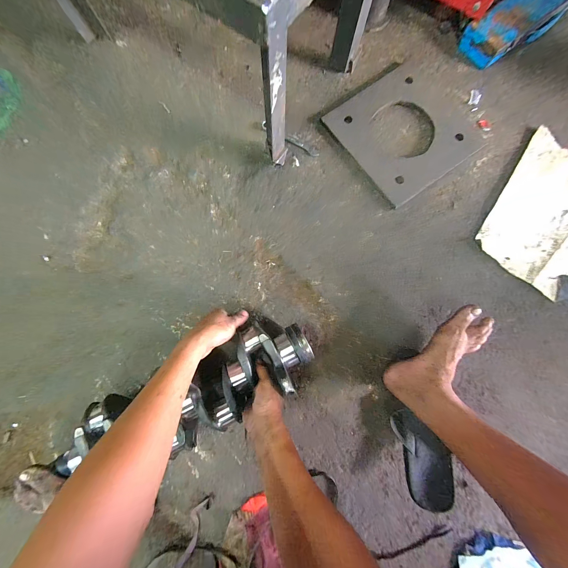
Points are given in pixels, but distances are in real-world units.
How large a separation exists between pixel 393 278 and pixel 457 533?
55.1 centimetres

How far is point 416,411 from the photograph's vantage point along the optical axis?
1.530ft

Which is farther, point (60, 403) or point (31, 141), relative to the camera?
point (31, 141)

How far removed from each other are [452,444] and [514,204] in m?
0.59

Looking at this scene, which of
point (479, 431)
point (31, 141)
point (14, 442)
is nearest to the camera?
point (479, 431)

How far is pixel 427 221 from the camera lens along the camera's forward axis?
0.60 m

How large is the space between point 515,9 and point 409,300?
33.45 inches

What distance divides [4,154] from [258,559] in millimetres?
1088

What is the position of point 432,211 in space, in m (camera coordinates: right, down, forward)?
(0.362, -0.176, 0.603)

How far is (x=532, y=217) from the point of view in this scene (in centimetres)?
61.4

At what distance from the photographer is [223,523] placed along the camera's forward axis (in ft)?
1.65

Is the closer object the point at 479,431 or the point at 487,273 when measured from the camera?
the point at 479,431

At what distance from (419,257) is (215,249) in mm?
488

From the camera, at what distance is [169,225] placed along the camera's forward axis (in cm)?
59.8

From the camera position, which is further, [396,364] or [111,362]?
[111,362]

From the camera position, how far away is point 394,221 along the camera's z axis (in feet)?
1.94

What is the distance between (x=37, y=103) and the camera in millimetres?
638

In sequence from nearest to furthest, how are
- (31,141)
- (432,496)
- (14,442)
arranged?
(432,496)
(14,442)
(31,141)

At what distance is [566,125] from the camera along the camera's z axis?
68.2 cm

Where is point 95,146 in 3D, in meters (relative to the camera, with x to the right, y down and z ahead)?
(-0.483, -0.351, 0.631)

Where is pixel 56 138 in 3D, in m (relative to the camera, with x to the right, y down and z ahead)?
(-0.580, -0.371, 0.629)

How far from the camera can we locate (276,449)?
1.181 ft

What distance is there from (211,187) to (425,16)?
2.499ft
